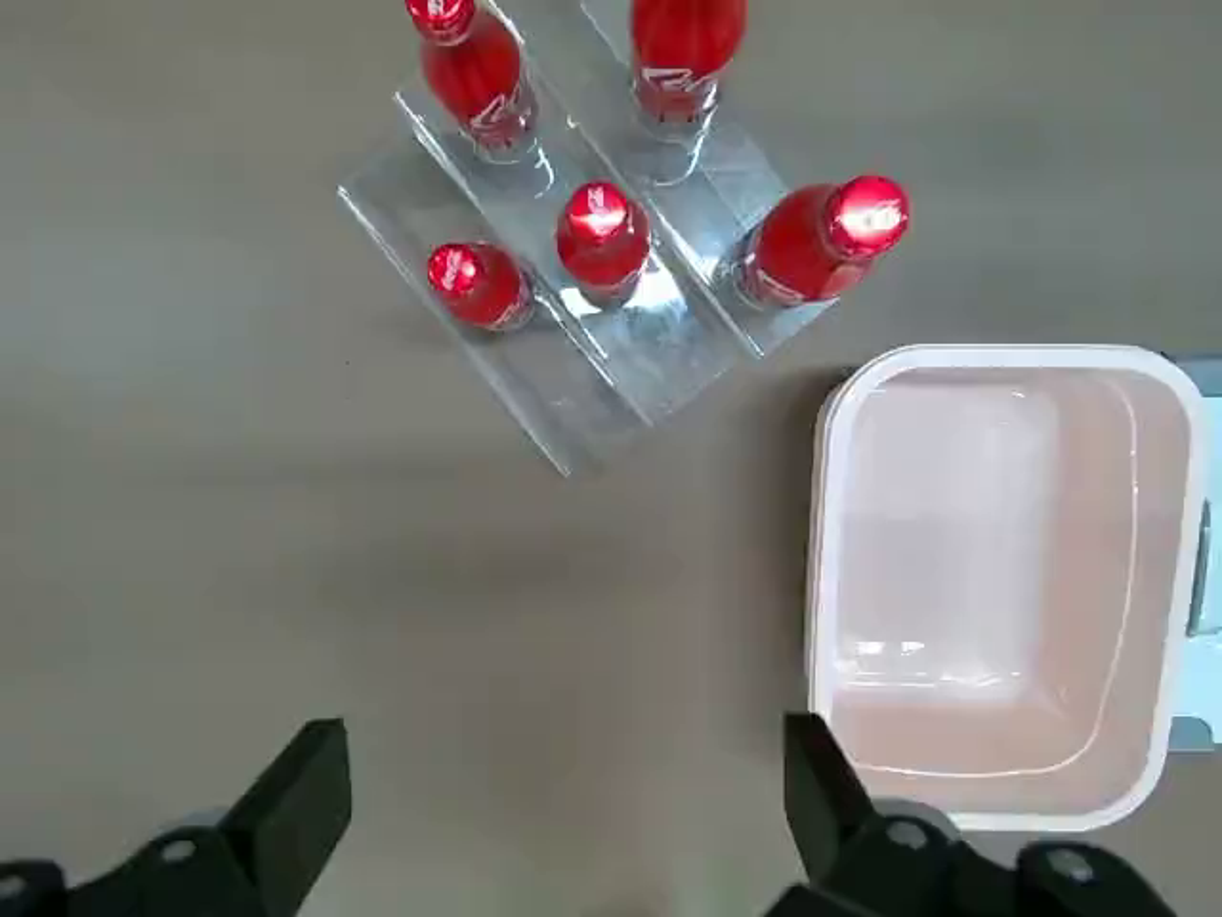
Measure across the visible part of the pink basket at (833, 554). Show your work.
True size ≈ 33.7 cm
Edge pixels: (989, 831), (1015, 344)
Size in pixels = √((1015 − 989)² + (831 − 344)²) = 488 px
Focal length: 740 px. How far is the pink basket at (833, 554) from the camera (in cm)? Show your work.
Distance from the camera = focal length × true size / size in pixels = 740 × 33.7 / 488 = 51.1 cm
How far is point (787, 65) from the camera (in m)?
0.558
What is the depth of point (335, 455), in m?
0.619
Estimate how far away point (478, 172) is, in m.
0.563
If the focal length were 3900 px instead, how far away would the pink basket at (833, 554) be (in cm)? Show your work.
Distance from the camera = focal length × true size / size in pixels = 3900 × 33.7 / 488 = 269.3 cm
